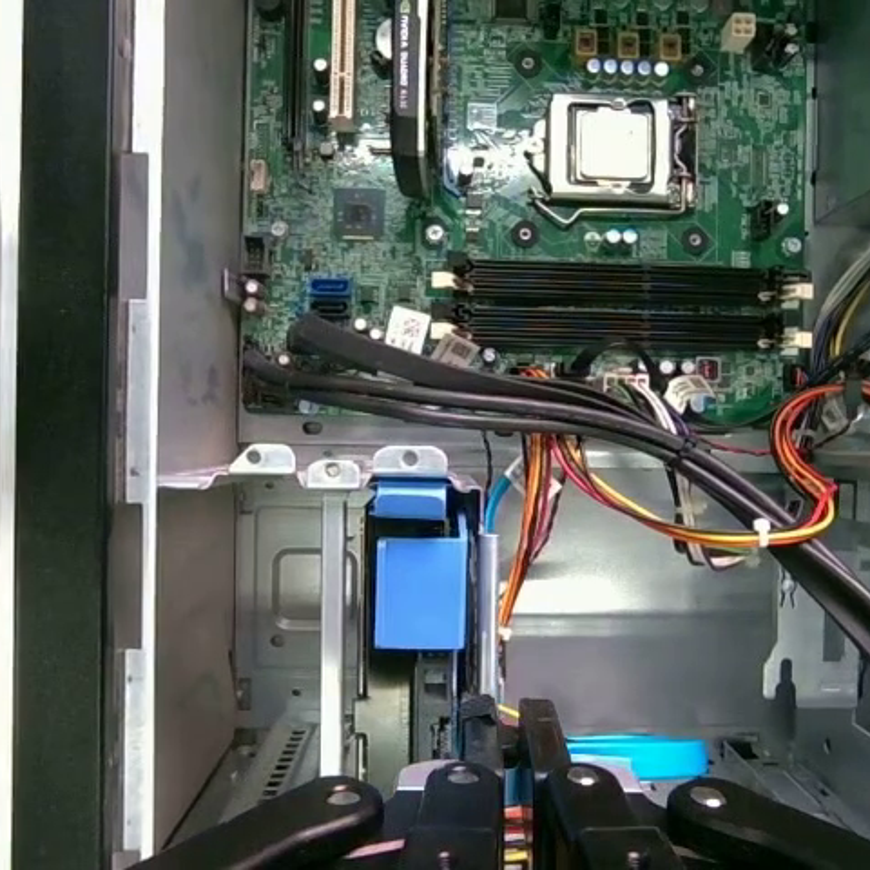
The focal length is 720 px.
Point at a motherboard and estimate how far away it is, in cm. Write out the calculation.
Position in the image: (499, 185)
Edges: (245, 211), (803, 211)
Span in pixels = 803 - 245 = 558 px
Real span ~ 24.5 cm
Depth = focal length * real span / span in pixels = 720 * 24.5 / 558 = 31.6 cm
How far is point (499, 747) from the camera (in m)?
0.141
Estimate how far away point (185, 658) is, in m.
0.246
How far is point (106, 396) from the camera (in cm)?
15.0
